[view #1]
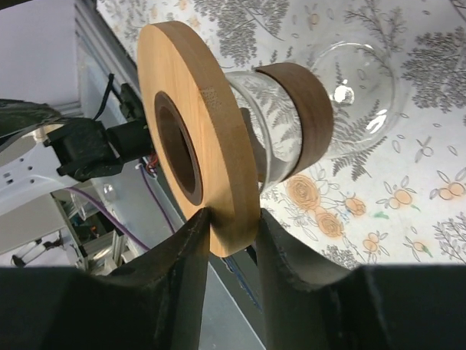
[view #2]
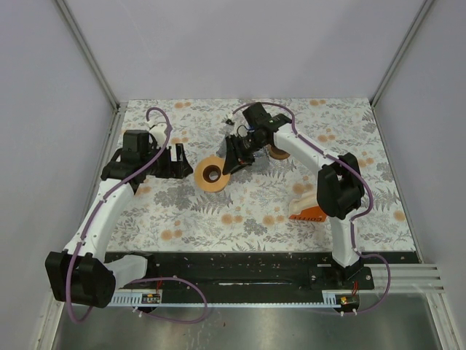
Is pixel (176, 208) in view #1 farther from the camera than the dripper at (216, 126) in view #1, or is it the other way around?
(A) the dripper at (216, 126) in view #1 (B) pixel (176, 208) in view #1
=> B
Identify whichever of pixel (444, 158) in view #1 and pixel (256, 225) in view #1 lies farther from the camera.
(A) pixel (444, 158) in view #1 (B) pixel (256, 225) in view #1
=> A
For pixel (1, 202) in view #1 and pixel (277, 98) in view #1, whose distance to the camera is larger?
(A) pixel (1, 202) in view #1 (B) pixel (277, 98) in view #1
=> A
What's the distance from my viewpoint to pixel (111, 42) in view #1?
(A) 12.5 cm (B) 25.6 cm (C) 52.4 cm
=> C
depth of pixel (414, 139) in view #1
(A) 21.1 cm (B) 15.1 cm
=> A
